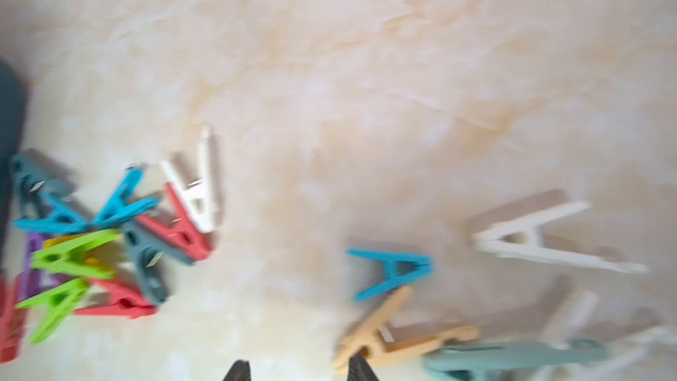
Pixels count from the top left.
Hand cam up/down from the gripper's centerline for the white clothespin located at (x=196, y=194): up
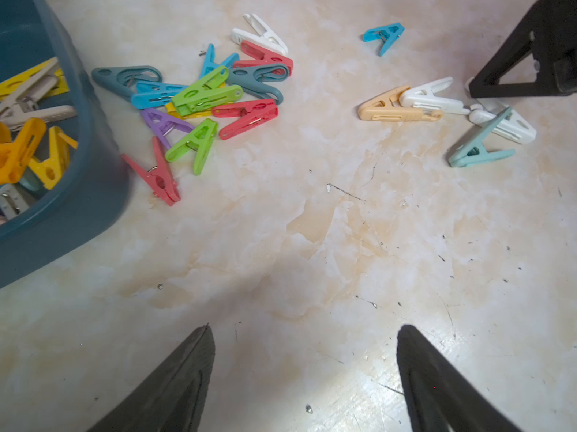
Hand cam up/down from the gripper's centerline for the white clothespin located at (x=268, y=40): up
